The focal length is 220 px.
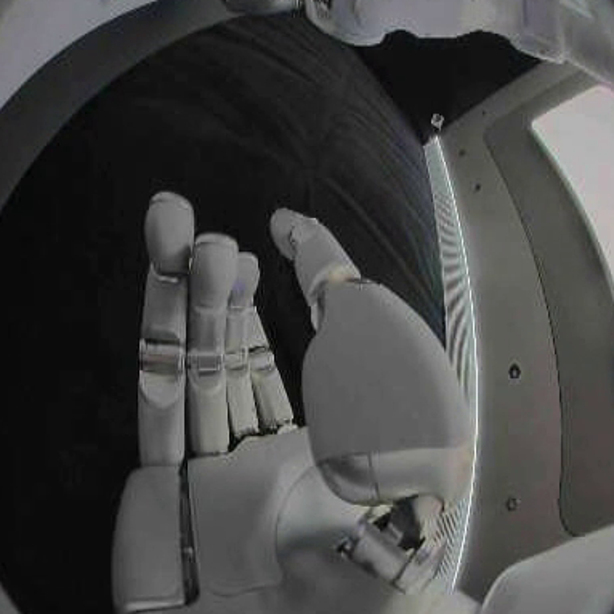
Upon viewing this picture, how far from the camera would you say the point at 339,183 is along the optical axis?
1029 millimetres

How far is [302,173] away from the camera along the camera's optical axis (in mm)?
883

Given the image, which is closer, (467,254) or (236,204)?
(236,204)

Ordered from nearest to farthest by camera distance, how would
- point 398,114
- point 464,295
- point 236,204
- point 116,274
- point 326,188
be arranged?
point 116,274, point 236,204, point 326,188, point 464,295, point 398,114

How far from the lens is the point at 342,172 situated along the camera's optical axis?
3.488ft

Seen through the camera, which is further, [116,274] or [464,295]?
[464,295]

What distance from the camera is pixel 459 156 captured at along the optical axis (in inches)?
75.18

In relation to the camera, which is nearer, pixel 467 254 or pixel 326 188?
pixel 326 188

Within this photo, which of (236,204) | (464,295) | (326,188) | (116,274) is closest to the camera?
(116,274)

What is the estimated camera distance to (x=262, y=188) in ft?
2.436

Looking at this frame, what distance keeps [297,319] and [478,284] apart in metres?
1.615

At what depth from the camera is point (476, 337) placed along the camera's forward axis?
1367 millimetres

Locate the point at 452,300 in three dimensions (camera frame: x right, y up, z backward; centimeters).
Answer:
(114.1, 3.9, -148.2)

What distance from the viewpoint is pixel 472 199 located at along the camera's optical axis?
65.79 inches

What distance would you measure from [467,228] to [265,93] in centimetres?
190.9

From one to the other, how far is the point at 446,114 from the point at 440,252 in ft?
5.928

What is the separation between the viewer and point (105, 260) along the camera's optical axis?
1.291ft

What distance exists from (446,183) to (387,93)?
109.0 cm

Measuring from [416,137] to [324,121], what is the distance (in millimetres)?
2013

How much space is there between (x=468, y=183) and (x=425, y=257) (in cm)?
107.8

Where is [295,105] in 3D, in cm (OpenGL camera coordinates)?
(-4.9, 83.9, -93.8)

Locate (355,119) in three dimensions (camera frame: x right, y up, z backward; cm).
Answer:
(35.1, 106.1, -130.0)

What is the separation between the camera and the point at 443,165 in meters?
2.101
